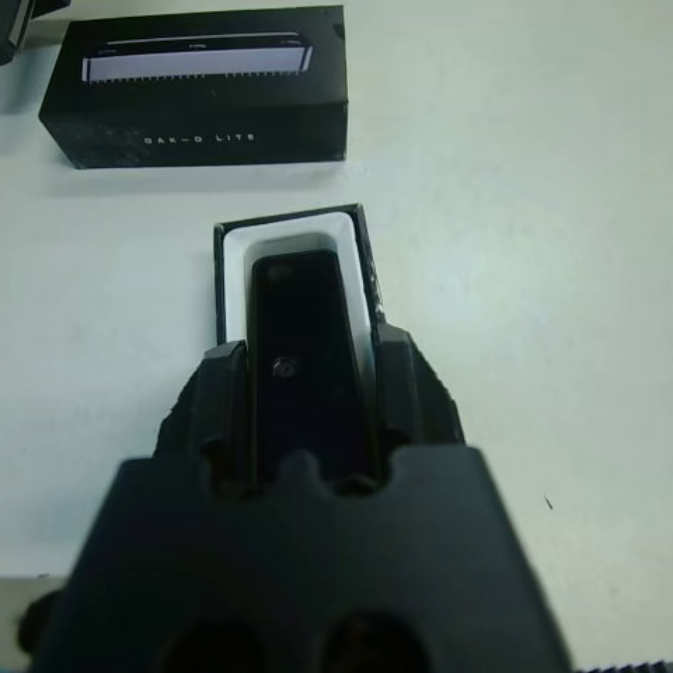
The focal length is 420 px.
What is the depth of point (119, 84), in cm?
14.4
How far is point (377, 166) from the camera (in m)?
0.16
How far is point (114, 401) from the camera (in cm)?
13.1
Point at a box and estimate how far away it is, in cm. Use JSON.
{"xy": [219, 87], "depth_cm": 14.3}
